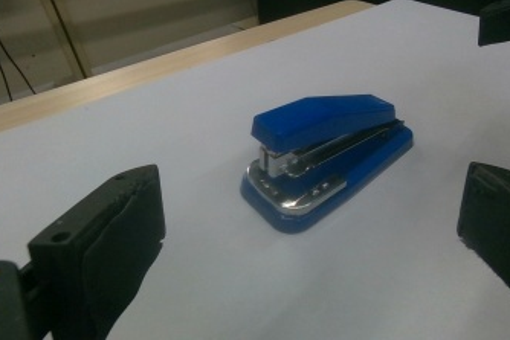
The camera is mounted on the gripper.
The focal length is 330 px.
The overall length of the blue stapler near [333, 137] works out to 11 cm.
In camera coordinates, the blue stapler near [333, 137] has a depth of 20 cm.
